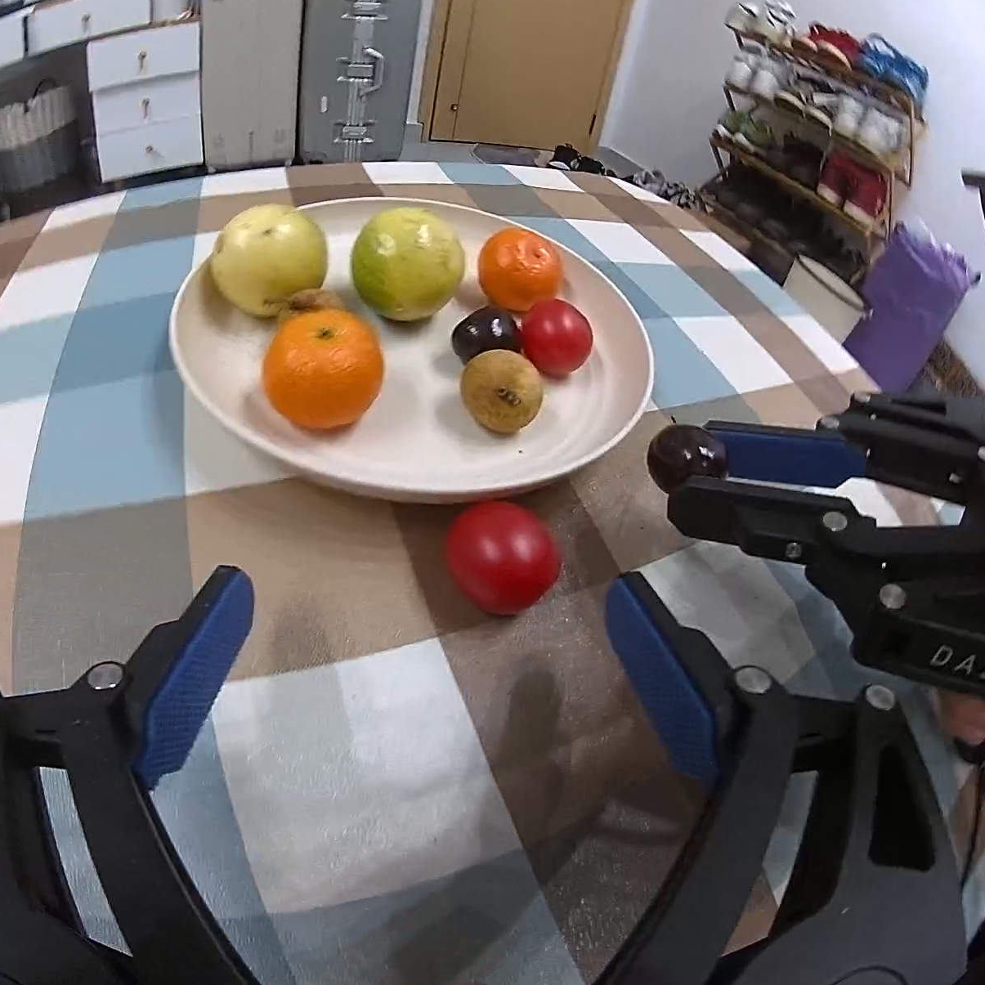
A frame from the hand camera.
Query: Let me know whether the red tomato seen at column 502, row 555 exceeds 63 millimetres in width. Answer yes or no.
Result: No
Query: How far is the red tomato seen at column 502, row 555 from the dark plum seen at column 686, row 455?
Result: 72 millimetres
